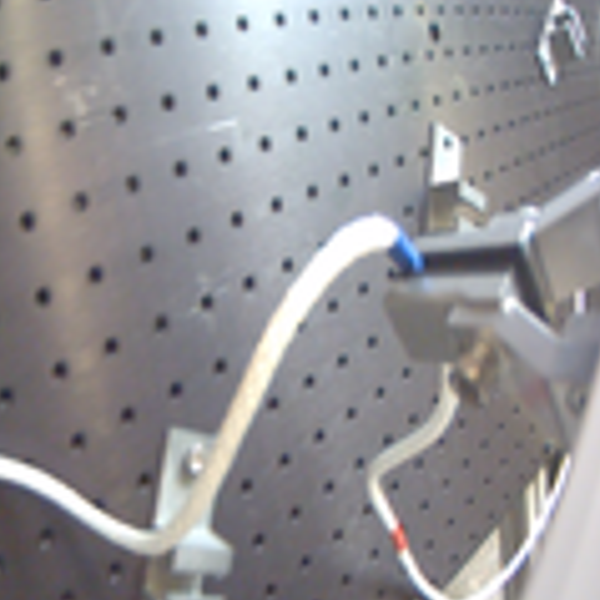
Taking the point at <88, 158> as the reference, how far behind it is the point at <264, 184> in depth?

Roughly 0.055 metres.

Which has the lower depth value, the point at <466, 214> or the point at <481, 98>?

The point at <466, 214>.

Which is closest to the camera between the point at <133, 224> and the point at <370, 441>?

The point at <133, 224>.

Depth of the point at <32, 526> from the viewer?

Roughly 0.199 metres.

How far is it from the point at <481, 98> over to the point at <264, 184>?

Roughly 0.213 metres.

